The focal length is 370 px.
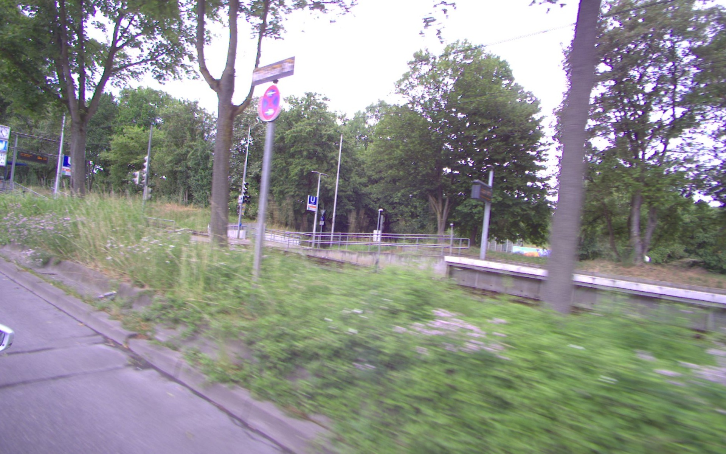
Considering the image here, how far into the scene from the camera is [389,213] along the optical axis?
3555cm

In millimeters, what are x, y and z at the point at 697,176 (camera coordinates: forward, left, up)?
(16645, -14837, 2612)

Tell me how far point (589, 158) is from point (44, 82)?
14.0 m

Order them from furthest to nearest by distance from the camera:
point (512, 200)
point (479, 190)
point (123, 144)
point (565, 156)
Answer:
point (123, 144) > point (512, 200) > point (479, 190) > point (565, 156)

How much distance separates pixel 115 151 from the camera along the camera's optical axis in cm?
4266

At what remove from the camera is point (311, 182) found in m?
33.6

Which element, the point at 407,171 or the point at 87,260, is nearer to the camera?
the point at 87,260

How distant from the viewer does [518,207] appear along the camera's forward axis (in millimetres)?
19886

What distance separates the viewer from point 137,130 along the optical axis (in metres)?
44.8

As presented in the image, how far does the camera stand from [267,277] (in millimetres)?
4905

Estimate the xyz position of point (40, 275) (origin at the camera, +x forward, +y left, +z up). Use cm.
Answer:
(608, 528, -60)

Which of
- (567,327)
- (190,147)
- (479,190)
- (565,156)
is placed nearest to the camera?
(567,327)

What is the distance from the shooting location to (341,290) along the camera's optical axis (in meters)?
4.80

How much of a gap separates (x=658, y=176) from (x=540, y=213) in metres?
6.39

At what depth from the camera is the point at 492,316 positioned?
5.15 metres

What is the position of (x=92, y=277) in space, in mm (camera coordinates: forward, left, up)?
(5586, 4081, -578)

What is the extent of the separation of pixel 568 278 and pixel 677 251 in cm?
6373

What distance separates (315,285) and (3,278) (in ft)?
19.1

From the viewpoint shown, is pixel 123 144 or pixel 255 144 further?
pixel 123 144

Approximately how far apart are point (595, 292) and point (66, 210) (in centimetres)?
1580

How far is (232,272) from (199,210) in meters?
31.7

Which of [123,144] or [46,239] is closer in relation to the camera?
[46,239]

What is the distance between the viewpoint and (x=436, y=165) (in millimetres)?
21209
